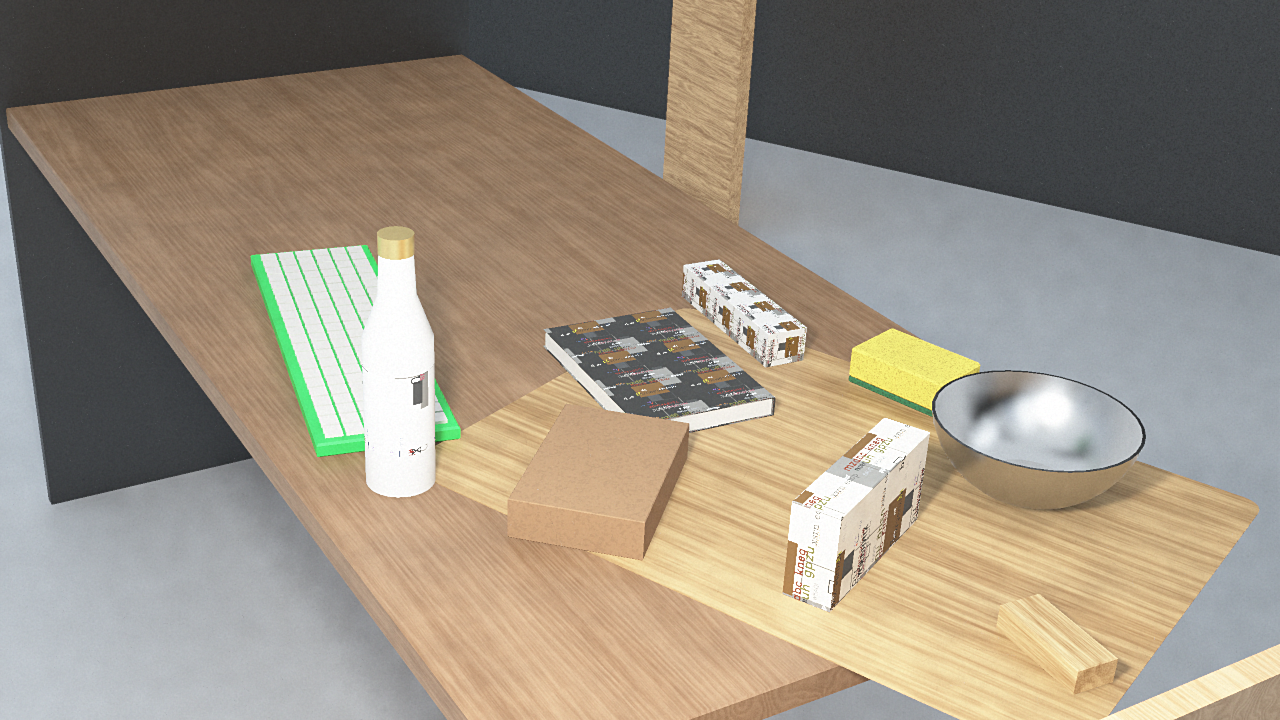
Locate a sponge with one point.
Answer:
(906, 368)

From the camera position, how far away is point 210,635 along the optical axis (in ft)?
7.366

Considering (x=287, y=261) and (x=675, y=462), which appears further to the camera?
(x=287, y=261)

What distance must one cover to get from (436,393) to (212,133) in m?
0.828

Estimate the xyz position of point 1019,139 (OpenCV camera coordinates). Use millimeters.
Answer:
(900, -523, 3864)

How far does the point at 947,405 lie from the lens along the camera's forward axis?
1480 millimetres

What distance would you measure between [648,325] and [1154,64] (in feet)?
7.762

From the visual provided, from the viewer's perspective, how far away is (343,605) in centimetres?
232.2

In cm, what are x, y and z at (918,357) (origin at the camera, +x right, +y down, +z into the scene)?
(27.3, -0.2, 159.5)

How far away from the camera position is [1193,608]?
2.417 metres

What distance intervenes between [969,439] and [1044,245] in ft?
7.467

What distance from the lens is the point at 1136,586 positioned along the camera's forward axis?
4.345 ft

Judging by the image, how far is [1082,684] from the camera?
119.2cm

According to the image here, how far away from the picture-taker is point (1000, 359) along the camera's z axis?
3.132m

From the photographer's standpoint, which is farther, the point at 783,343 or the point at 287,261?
the point at 287,261

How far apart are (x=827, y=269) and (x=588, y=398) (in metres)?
1.980

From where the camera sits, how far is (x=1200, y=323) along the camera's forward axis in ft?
10.908

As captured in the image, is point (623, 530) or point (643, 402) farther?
point (643, 402)
